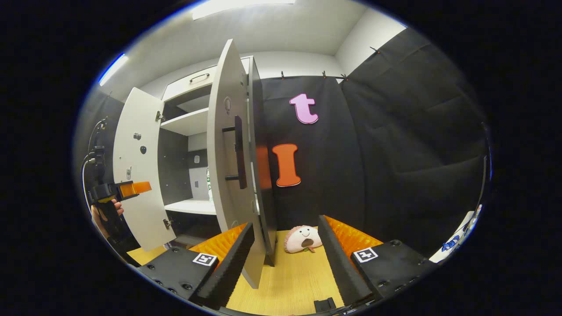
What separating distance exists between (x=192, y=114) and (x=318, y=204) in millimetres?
928

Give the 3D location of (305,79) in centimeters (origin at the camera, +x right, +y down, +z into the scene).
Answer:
(20.0, -79.3, 100.9)

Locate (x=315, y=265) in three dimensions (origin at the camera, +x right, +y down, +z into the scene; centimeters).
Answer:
(14.6, 51.7, 44.5)

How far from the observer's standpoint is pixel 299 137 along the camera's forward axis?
93.2cm

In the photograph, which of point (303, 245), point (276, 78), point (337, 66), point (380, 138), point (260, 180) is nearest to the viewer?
point (260, 180)

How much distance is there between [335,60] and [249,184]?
241.3cm

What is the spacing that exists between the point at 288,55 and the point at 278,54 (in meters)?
0.16

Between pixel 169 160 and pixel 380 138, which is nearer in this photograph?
pixel 169 160

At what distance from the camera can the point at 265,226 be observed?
435mm

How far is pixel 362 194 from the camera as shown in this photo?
863 mm

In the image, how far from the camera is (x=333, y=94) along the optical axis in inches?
38.29

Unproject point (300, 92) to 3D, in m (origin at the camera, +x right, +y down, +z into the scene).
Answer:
(0.149, -0.611, 0.983)

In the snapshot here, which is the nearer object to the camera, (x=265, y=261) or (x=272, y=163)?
(x=265, y=261)

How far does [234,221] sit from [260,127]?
1.520 feet

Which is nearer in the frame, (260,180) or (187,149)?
(260,180)

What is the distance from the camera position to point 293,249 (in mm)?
551

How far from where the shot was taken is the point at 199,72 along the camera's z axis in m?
0.50

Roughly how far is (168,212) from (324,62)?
100.05 inches

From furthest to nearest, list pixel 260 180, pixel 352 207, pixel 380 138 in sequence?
pixel 352 207, pixel 380 138, pixel 260 180

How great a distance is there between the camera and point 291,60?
1553 millimetres

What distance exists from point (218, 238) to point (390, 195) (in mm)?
955

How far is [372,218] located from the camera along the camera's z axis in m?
0.78

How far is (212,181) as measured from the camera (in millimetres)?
214
